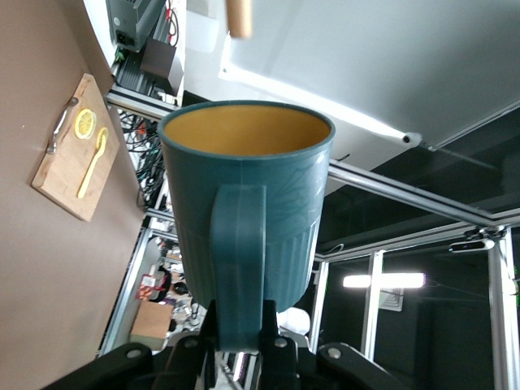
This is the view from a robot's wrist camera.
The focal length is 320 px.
the cup at (x=246, y=162) distance to camera - 10 cm
the cup at (x=246, y=162) grip opening - 6 cm
longest extent of the cup at (x=246, y=162) - 11 cm
